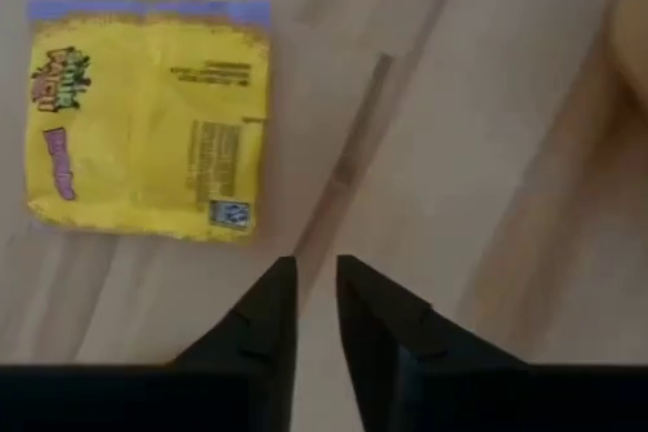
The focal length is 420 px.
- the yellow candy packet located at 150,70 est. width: 79 mm
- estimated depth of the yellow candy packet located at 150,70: 130 mm
